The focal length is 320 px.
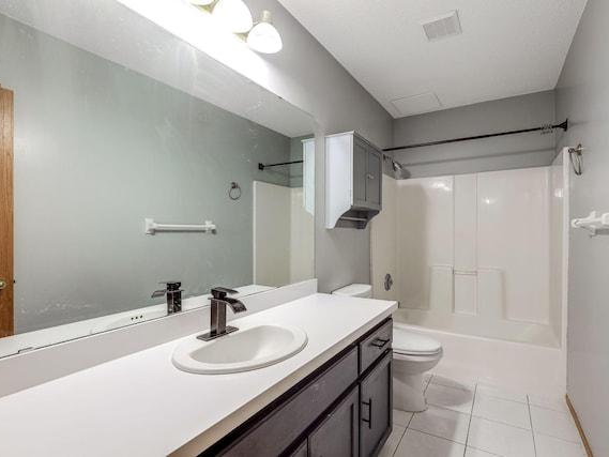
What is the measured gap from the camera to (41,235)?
87 centimetres

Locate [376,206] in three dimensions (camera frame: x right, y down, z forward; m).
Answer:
(0.56, -0.17, 2.45)

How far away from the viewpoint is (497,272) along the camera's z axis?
2966mm

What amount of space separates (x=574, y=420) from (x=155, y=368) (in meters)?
2.41

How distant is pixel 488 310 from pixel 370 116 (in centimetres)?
216

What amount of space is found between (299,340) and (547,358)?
2.13 meters

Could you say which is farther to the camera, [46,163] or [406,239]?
[406,239]

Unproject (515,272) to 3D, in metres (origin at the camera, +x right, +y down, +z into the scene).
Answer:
(1.97, 0.41, 2.90)

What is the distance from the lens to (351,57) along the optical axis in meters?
2.32

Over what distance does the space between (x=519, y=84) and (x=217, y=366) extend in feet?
10.5

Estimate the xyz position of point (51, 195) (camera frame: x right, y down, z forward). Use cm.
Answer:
(-68, -9, 89)

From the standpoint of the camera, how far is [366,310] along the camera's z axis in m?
1.55

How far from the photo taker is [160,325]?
1141mm

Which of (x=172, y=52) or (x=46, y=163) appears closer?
(x=46, y=163)

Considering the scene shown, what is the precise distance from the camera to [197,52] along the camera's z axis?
4.37 feet

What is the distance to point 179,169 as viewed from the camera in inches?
49.0

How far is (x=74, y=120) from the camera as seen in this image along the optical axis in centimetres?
93

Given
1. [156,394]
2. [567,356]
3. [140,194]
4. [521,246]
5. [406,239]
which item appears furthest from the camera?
[406,239]

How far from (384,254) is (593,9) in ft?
7.19

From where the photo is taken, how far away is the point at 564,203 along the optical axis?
216 centimetres

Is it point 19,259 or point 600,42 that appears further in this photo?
point 600,42

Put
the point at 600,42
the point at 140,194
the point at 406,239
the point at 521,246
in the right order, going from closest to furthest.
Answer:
the point at 140,194 → the point at 600,42 → the point at 521,246 → the point at 406,239

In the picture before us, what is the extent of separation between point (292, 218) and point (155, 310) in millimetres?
933
